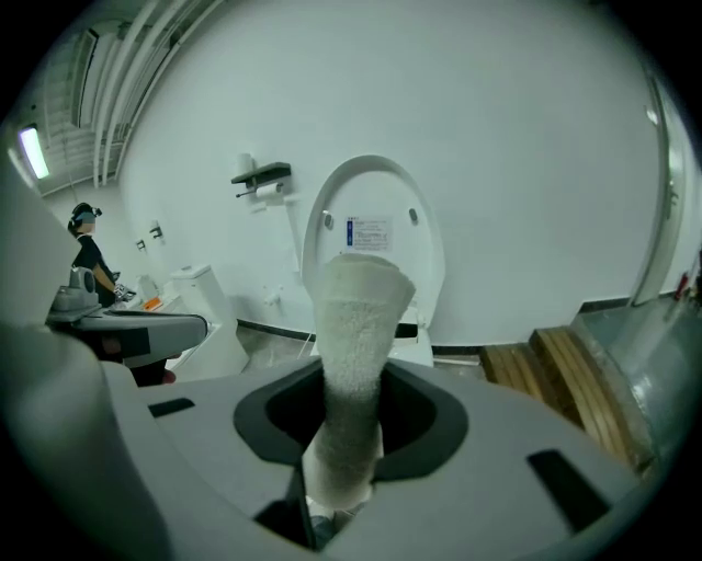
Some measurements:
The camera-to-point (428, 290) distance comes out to 0.491 m.
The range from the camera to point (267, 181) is 0.660 m.
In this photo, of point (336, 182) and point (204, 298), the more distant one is point (204, 298).
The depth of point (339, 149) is 0.540 m.
